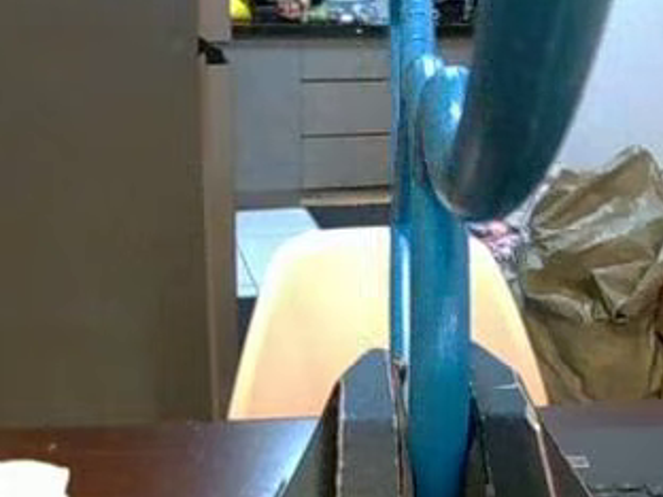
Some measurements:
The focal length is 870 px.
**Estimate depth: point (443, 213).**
90 mm

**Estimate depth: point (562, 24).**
68 mm

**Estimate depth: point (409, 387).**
88 mm

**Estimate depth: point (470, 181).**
68 mm

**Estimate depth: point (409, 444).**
85 mm

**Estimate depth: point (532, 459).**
80 mm

